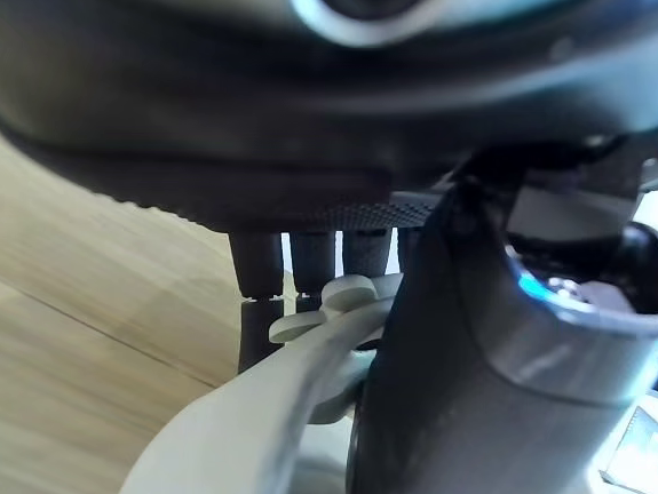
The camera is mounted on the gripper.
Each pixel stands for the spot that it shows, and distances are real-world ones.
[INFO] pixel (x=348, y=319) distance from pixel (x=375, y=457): 4cm
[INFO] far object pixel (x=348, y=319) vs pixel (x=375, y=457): pixel (x=348, y=319)
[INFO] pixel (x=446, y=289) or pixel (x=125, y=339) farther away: pixel (x=125, y=339)
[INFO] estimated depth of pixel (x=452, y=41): 4cm
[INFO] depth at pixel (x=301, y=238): 13cm
